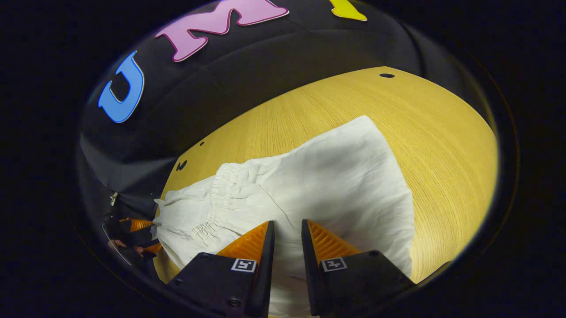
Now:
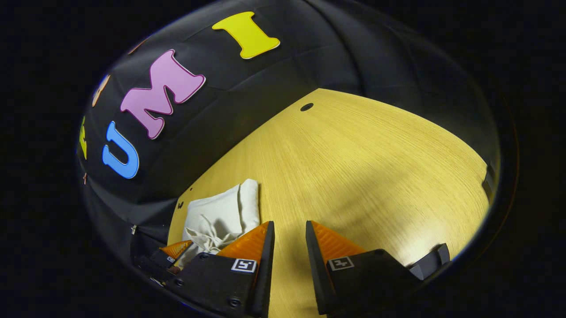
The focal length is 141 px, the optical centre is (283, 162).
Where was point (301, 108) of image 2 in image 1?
[381, 75]
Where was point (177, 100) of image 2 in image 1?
[240, 21]
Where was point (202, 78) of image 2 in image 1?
[285, 11]
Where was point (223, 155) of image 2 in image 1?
[266, 103]
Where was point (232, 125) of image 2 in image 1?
[296, 68]
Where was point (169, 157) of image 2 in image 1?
[188, 92]
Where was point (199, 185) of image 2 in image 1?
[220, 138]
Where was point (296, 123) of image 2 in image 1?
[387, 86]
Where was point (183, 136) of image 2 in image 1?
[225, 63]
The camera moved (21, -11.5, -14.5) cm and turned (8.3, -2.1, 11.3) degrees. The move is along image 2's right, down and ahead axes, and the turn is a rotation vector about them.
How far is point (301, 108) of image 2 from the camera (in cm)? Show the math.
Same point in image 1: (381, 75)
Lens distortion: too large to triangulate
Depth by eye ≈ 48.2 cm
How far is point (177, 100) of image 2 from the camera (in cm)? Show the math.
Same point in image 1: (240, 21)
Lens distortion: too large to triangulate
Depth by eye ≈ 36.8 cm
